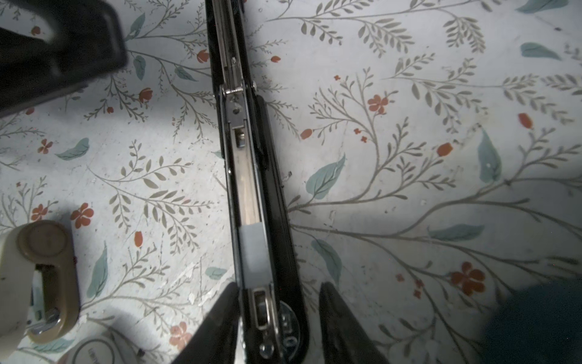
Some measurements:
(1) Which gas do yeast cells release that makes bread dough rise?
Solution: Carbon dioxide
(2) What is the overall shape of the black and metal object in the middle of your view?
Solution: Long and narrow
(3) Which one is more distant from the lens: the spot at (251, 13) or the stapler near (271, 195)?
Solution: spot at (251, 13)
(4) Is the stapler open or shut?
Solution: Open
(5) What's the distance between the spot at (268, 160) and the spot at (154, 351), in m? Leave out the unit.
Solution: 0.124
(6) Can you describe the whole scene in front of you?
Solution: A long black stapler with its metal channel exposed lies on a pale surface printed with leafy branches and reddish flowers. Your dark gripper fingers are at the bottom edge, with a beige rounded object on the left. There is also a blurry black shape at the top left and a dark teal shape at the bottom right.
